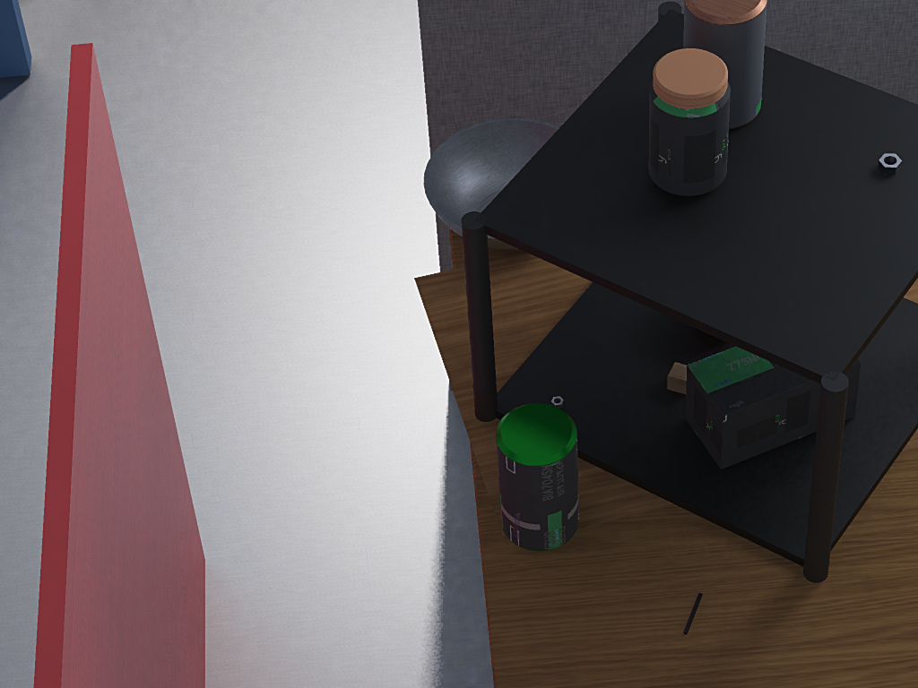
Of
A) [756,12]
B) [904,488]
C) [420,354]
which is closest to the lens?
[756,12]

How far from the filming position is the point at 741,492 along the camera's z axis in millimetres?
2012

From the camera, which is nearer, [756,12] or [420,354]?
[756,12]

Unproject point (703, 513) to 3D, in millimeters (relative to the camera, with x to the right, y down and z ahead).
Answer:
(207, 144, 2004)

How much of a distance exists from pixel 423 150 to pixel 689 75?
1.391 meters

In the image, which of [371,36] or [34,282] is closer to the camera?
[34,282]

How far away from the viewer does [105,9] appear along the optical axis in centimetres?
346.4

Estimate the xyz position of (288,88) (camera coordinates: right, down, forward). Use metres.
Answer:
(-0.240, -0.359, 3.327)

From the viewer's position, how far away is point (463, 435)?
2885 millimetres

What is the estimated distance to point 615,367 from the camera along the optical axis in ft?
6.934

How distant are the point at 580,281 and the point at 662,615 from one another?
38.5cm

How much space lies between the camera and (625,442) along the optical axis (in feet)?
6.744

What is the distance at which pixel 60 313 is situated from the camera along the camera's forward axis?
196.0cm

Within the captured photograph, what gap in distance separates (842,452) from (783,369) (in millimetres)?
95

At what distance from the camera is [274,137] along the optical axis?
10.697ft

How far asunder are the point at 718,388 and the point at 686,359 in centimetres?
12.2

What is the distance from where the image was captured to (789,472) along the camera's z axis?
2024 mm
